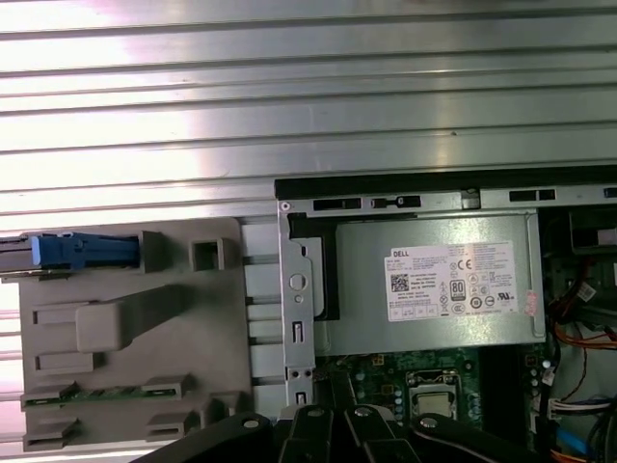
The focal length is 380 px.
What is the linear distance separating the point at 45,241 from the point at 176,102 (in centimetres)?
21.6

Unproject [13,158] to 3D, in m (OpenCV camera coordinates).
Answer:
(-0.296, -0.078, 0.377)

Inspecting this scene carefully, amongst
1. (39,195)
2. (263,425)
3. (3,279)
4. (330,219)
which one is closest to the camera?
(263,425)

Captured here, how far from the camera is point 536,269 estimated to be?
0.731ft

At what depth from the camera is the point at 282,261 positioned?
0.21 metres

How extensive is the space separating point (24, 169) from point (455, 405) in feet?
1.57

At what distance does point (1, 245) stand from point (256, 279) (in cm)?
20.6

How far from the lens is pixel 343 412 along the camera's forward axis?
119 millimetres

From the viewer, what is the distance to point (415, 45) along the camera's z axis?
0.39 meters

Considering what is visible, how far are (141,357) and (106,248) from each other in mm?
136

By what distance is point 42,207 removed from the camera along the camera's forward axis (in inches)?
14.80

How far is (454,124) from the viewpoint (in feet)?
1.27

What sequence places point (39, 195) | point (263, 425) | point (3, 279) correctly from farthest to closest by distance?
point (39, 195)
point (3, 279)
point (263, 425)

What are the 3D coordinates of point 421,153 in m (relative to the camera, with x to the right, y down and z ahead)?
(0.114, -0.083, 0.385)

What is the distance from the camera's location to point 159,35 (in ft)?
1.26

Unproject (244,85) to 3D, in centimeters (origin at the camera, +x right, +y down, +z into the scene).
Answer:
(-6.5, -15.2, 38.3)

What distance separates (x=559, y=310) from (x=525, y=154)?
0.523 feet

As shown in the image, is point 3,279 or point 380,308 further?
point 3,279

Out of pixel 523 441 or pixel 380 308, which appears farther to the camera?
pixel 523 441

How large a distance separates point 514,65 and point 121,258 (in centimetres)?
42.1

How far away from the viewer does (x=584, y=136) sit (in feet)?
1.27

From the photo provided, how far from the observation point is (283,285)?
0.21 m

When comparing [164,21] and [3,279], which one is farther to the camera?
[164,21]
